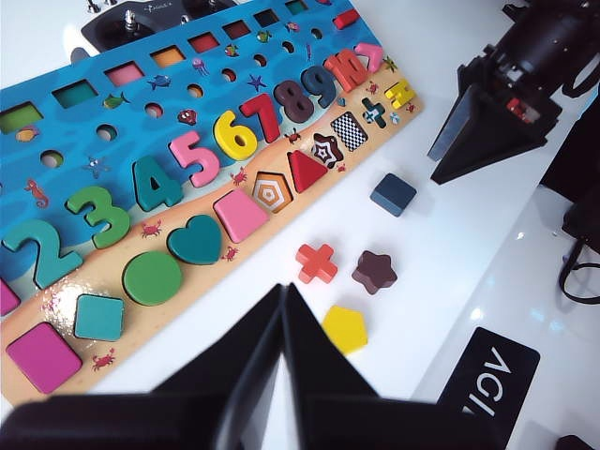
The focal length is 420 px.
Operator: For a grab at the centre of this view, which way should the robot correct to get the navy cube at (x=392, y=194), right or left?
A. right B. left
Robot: A
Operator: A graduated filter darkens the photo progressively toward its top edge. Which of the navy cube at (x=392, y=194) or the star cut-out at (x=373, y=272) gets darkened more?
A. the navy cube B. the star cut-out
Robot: A
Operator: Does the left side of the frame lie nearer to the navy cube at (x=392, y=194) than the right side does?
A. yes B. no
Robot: B
